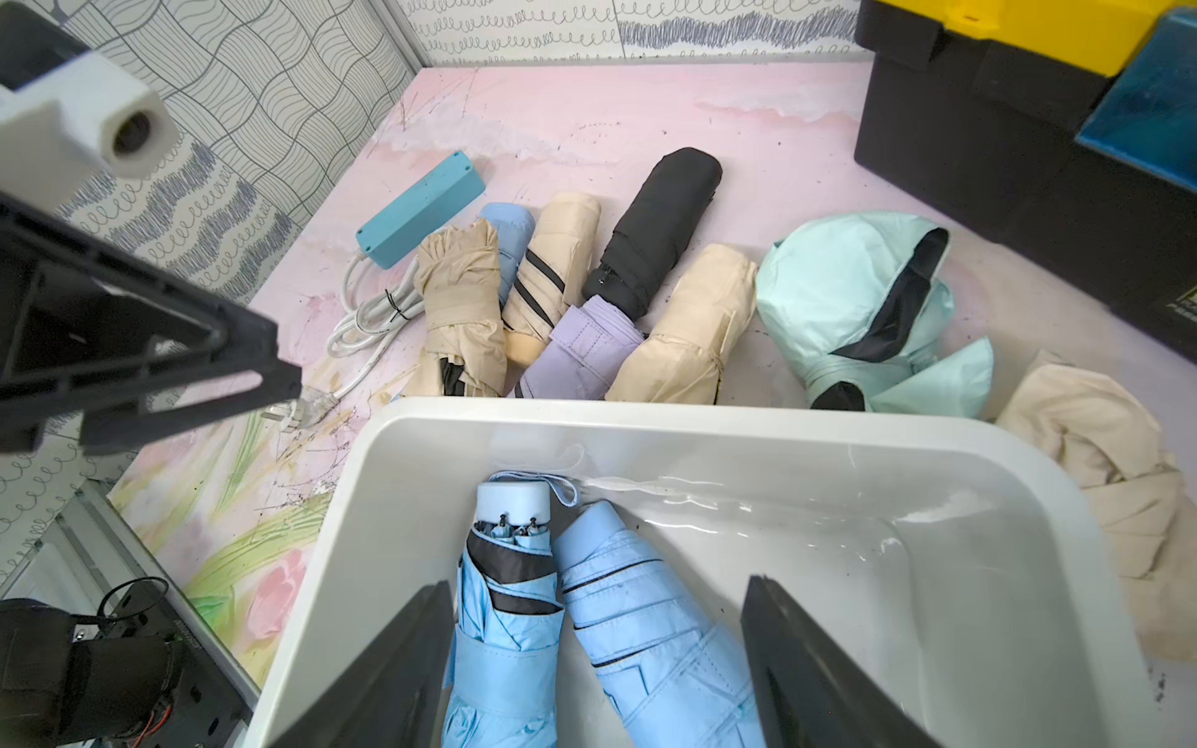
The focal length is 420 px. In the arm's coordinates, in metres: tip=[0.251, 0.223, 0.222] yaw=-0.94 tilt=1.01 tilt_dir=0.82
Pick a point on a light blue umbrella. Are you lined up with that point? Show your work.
Light blue umbrella: at (500, 676)
Spot straight below the gripper: (676, 616)
Error right in the picture ≈ -0.096 m
Error up in the picture ≈ -0.029 m
Picture right, in the arm's axes = (cos(yaw), sin(yaw)) = (cos(-0.94), sin(-0.94)) = (0.590, -0.808)
Picture up, in the arm's axes = (-sin(yaw), cos(yaw)) = (0.808, 0.590)
Move = error right * picture right + error up * picture up = -0.096 * (0.590, -0.808) + (-0.029) * (0.808, 0.590) = (-0.080, 0.060) m
New position = tip + move = (0.251, 0.223) + (-0.080, 0.060) = (0.171, 0.283) m
Length of the move = sqrt((-0.080)^2 + 0.060^2) = 0.100 m
Lined up (within 0.02 m)? 0.100 >= 0.02, so no
